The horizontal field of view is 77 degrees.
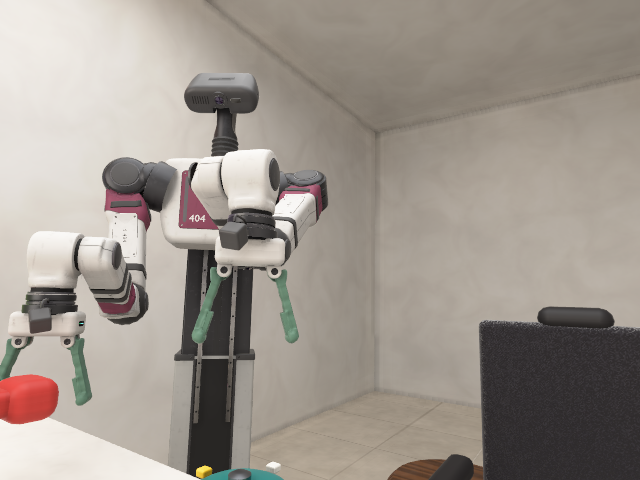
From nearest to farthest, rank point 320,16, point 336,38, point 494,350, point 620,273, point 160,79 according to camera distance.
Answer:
1. point 494,350
2. point 160,79
3. point 320,16
4. point 336,38
5. point 620,273

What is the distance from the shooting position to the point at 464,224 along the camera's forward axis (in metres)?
4.11

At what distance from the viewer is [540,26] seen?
113.31 inches

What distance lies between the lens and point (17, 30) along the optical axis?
1769 millimetres

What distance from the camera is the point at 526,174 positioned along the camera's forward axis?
12.605 ft

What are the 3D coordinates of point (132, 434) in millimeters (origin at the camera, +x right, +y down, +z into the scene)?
(-983, 1019, 2100)

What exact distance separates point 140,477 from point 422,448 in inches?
104.20

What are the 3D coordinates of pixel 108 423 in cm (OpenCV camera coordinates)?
(-105.6, 91.6, 200.0)

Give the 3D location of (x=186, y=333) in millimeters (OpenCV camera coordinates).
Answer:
(-349, 244, 1048)

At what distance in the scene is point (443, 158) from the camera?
431.7cm

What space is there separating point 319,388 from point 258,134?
7.298 ft

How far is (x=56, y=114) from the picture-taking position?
1.88 meters

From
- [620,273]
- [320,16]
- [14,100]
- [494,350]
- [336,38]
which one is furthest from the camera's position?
[620,273]

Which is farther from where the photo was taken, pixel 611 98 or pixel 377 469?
pixel 611 98

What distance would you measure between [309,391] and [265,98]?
2.45 metres

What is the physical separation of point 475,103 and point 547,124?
2.281ft

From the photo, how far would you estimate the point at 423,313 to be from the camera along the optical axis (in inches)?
166.39

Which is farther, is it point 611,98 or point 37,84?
point 611,98

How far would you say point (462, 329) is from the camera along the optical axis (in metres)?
3.99

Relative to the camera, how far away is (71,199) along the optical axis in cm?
191.6

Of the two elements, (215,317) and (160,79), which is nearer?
(215,317)

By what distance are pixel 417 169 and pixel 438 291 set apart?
4.470 feet

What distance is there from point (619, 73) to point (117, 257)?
4.30 metres
